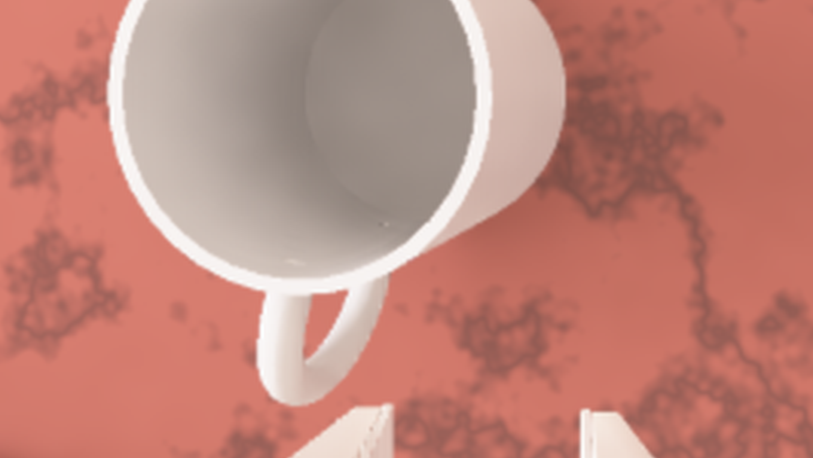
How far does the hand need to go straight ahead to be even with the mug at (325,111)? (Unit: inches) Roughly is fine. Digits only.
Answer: 7
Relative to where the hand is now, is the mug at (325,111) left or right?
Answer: left
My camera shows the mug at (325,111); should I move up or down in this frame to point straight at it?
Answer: up
